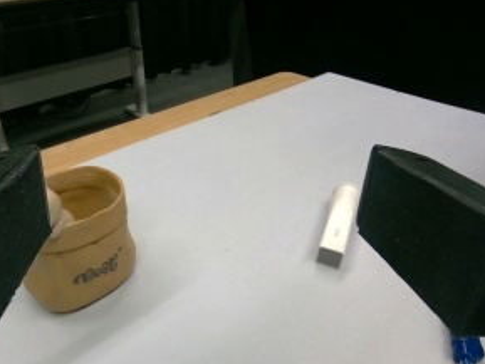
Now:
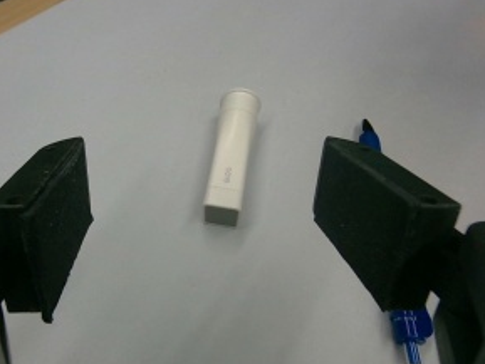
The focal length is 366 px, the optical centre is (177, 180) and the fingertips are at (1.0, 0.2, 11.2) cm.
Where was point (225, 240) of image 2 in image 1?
[329, 276]
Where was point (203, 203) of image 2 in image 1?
[318, 246]
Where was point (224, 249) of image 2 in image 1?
[328, 280]
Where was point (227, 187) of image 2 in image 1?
[336, 239]
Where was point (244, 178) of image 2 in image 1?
[348, 236]
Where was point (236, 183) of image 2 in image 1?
[342, 238]
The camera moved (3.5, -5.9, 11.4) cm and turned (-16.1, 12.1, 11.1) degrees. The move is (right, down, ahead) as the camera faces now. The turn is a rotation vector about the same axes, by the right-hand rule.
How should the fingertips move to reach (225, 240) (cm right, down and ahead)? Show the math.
Same point in image 1: (329, 276)
Lens distortion: small
Corrected for the turn = (329, 276) rotated by (16.1, -12.1, -11.1) degrees = (247, 148)
Parallax in y = 148 - 240 = -92 px
Pixels from centre = 148 - 180 = -32 px
Depth = (focal length * move down - pixels from centre * move ahead) / parallax = (366 * (-5.9) - (-32) * 11.4) / (-92) = (-2159.4 - (-364.8)) / (-92) = -1794.6 / (-92) = 19.5 cm
Right of the camera = (x - centre x) * depth / focal length = (225 - 177) * 19.5 / 366 = 2.6 cm
Down from the camera = (y - centre y) * depth / focal length = (240 - 180) * 19.5 / 366 = 3.2 cm
From the fingertips = (right, down, depth) - fingertips = (2.6, 3.2, 19.5) - (1.0, 0.2, 11.2) = (1.6, 3.0, 8.3) cm
If I closed now, would that point be between the fingertips? no
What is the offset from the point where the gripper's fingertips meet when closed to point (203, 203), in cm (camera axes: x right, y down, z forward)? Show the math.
Same point in image 1: (318, 246)
Lens distortion: small
Corrected for the turn = (318, 246) rotated by (16.1, -12.1, -11.1) degrees = (234, 122)
Parallax in y = 122 - 203 = -81 px
Pixels from centre = 122 - 180 = -58 px
Depth = (focal length * move down - pixels from centre * move ahead) / parallax = (366 * (-5.9) - (-58) * 11.4) / (-81) = (-2159.4 - (-661.2)) / (-81) = -1498.2 / (-81) = 18.5 cm
Right of the camera = (x - centre x) * depth / focal length = (203 - 177) * 18.5 / 366 = 1.3 cm
Down from the camera = (y - centre y) * depth / focal length = (203 - 180) * 18.5 / 366 = 1.2 cm
From the fingertips = (right, down, depth) - fingertips = (1.3, 1.2, 18.5) - (1.0, 0.2, 11.2) = (0.3, 1.0, 7.3) cm
If I closed now, would that point be between the fingertips? no
